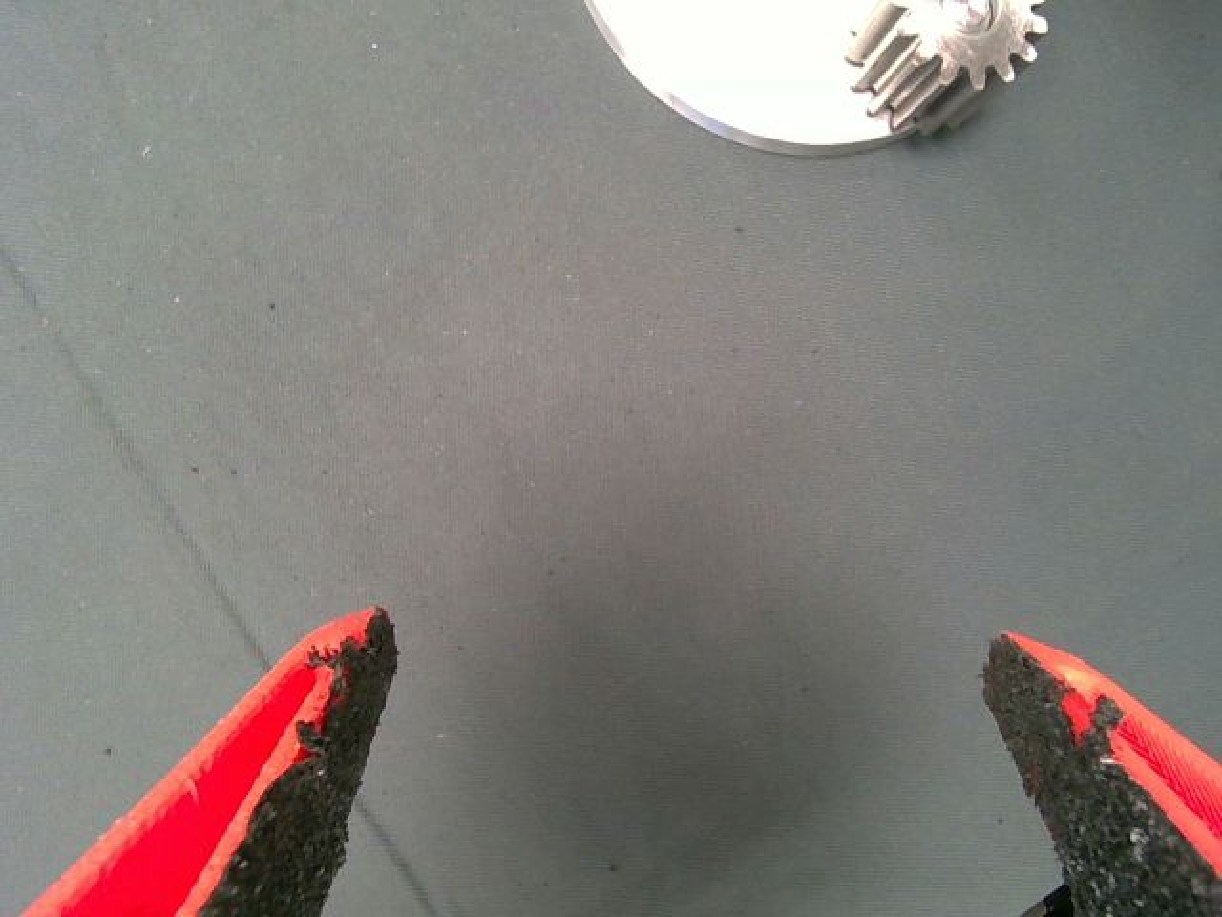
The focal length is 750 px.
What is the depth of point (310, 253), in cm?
18.9
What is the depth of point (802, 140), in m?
0.20
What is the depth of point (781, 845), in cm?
20.0
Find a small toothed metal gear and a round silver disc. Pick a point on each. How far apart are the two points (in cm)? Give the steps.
Small toothed metal gear: at (927, 56), depth ~ 18.4 cm
Round silver disc: at (757, 71), depth ~ 19.7 cm
Difference across the image ~ 4.0 cm
Depth difference = 19.7 - 18.4 = 1.3 cm
Total distance = sqrt(difference across the image**2 + depth difference**2) = sqrt(4.0**2 + 1.3**2) = 4.2 cm
